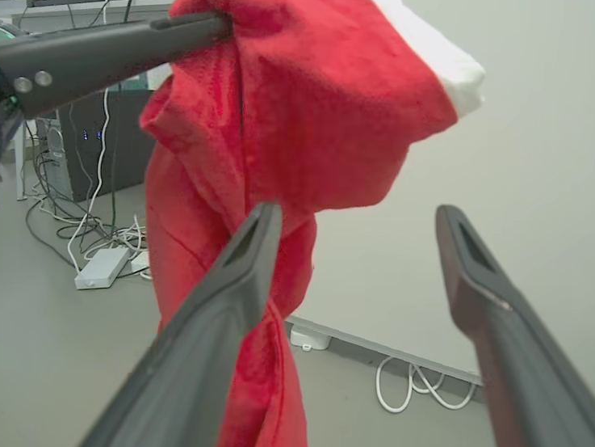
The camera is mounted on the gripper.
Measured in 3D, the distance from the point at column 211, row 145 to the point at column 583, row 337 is 0.71 meters.
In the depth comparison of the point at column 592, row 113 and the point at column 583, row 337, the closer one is the point at column 592, row 113.
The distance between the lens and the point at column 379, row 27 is 0.13 meters.
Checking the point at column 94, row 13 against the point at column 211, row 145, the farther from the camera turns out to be the point at column 94, row 13.
